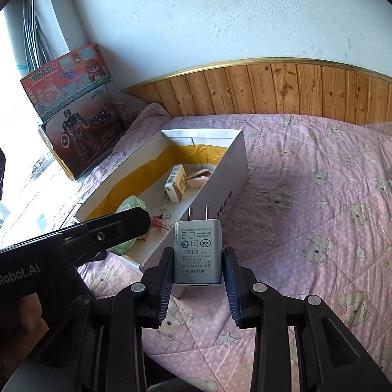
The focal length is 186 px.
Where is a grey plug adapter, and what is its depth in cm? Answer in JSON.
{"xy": [197, 252], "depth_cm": 11.1}
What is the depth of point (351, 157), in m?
0.36
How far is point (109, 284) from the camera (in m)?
0.32
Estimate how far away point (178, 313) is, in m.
0.25
